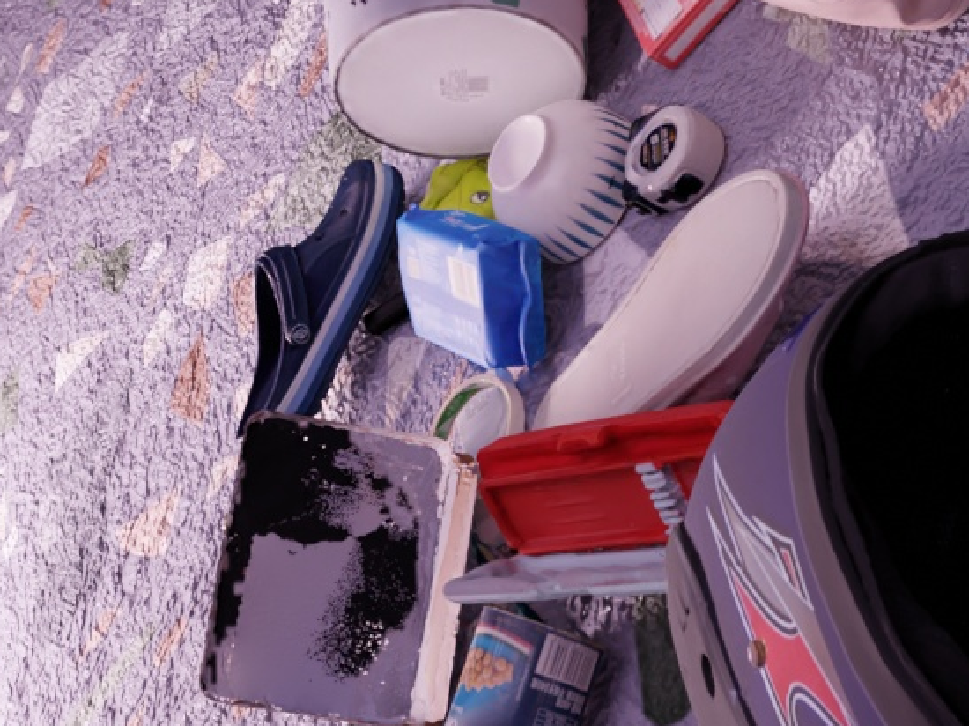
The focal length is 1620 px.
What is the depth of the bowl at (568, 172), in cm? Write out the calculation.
Edge pixels: (558, 101), (558, 264)
True size ≈ 11.3 cm
Size in pixels = 264 − 101 = 163 px
Distance from the camera = focal length × true size ÷ size in pixels = 1620 × 11.3 ÷ 163 = 112.3 cm
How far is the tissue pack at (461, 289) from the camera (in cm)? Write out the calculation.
Edge pixels: (474, 214), (474, 365)
True size ≈ 10.5 cm
Size in pixels = 365 − 214 = 151 px
Distance from the camera = focal length × true size ÷ size in pixels = 1620 × 10.5 ÷ 151 = 112.6 cm
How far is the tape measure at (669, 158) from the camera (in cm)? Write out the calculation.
Edge pixels: (675, 104), (675, 211)
True size ≈ 6.9 cm
Size in pixels = 211 − 104 = 107 px
Distance from the camera = focal length × true size ÷ size in pixels = 1620 × 6.9 ÷ 107 = 104.5 cm
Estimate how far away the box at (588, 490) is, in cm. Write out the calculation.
Edge pixels: (448, 598), (731, 404)
True size ≈ 19.0 cm
Size in pixels = √((731 − 448)² + (598 − 404)²) = 343 px
Distance from the camera = focal length × true size ÷ size in pixels = 1620 × 19.0 ÷ 343 = 89.7 cm
